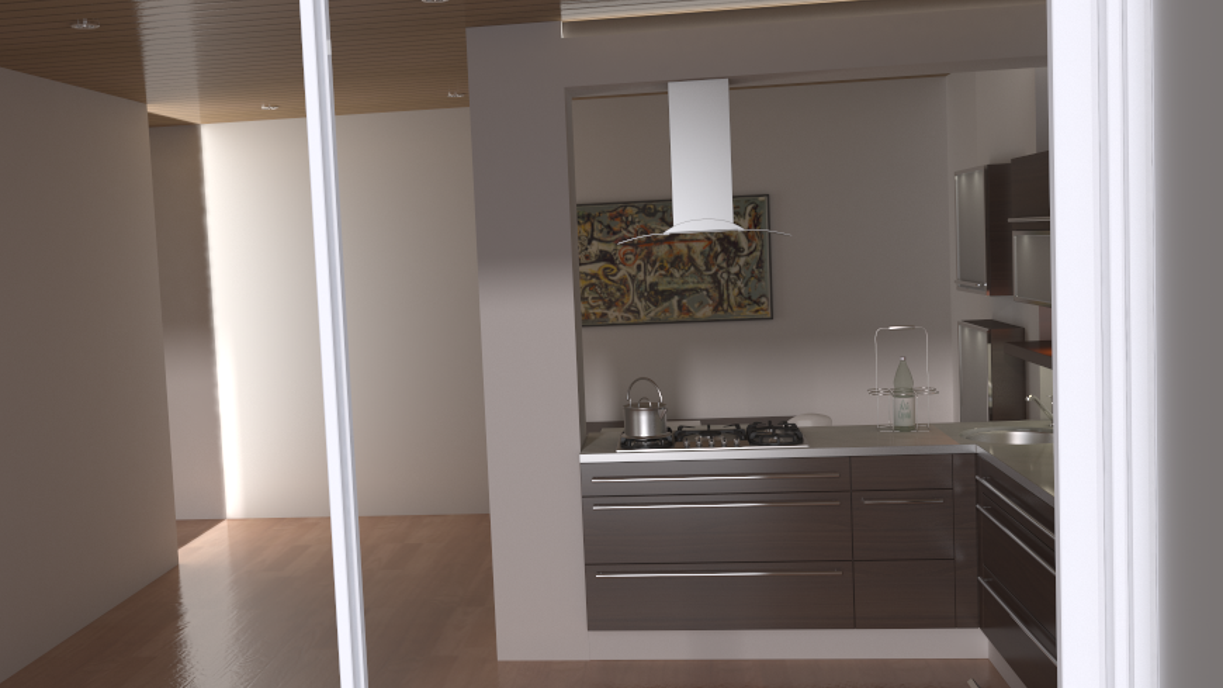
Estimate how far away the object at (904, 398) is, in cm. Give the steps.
Edges: (902, 357), (904, 431)
Actual size: about 32.2 cm
Apparent size = sqrt((904 - 902)^2 + (431 - 357)^2) = 74 px
Focal length: about 1250 px
Distance = focal length * actual size / apparent size = 1250 * 32.2 / 74 = 543.9 cm
